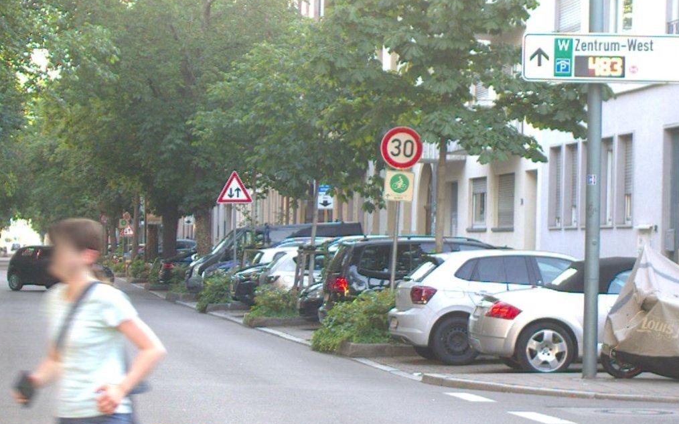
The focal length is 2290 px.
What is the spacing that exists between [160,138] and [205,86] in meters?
8.84

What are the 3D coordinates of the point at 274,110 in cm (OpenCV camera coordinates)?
(-151, -232, 5314)

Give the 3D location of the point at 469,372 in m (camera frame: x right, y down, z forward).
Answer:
(1.40, 1.72, 24.87)

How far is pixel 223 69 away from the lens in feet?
215

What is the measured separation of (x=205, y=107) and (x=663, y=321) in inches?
1666

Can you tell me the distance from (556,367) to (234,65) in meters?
38.7

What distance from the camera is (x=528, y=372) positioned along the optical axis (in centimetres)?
2486

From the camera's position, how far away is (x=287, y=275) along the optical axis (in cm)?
4642

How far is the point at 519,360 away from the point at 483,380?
471cm

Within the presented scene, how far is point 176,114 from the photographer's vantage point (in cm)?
6492

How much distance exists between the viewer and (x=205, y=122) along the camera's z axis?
64.9 m

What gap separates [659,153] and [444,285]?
14479 mm

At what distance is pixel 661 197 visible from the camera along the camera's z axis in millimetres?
41865

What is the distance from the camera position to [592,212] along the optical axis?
4735 centimetres

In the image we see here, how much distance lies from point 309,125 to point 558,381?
2151 cm

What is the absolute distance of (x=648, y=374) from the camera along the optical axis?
24.4m

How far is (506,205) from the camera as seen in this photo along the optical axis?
182ft

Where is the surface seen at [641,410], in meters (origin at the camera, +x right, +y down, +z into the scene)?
(2.66, 1.73, 20.26)
